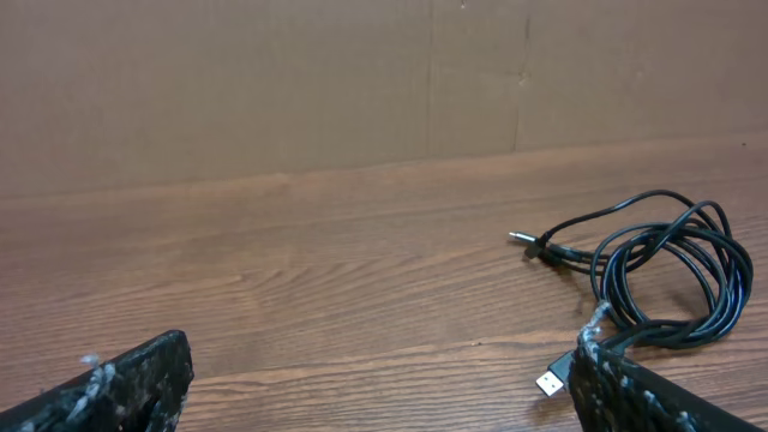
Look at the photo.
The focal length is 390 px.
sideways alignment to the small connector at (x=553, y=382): Right by 10.5 cm
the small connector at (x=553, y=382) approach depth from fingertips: 10.1 cm
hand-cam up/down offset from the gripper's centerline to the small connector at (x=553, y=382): Down by 12.6 cm
